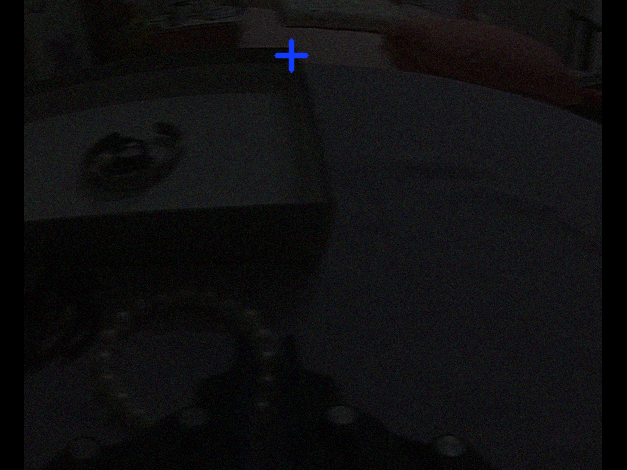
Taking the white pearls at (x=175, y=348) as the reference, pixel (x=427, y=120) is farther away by 6 inches.
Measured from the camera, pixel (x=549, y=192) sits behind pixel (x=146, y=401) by 5 inches.
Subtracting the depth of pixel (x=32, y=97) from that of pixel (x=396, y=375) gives -5 inches.
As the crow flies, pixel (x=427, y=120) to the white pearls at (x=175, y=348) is 10 inches.
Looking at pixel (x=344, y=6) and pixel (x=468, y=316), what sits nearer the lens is pixel (x=468, y=316).
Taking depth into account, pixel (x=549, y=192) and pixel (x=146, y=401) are 11 inches apart.
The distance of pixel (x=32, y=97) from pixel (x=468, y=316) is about 16 inches.
